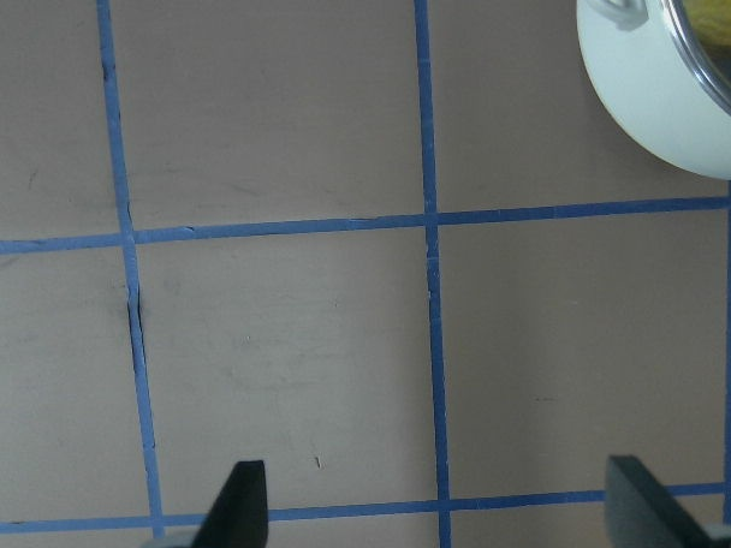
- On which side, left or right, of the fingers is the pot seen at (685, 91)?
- Right.
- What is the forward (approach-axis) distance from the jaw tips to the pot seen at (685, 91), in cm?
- Around 16.5 centimetres.
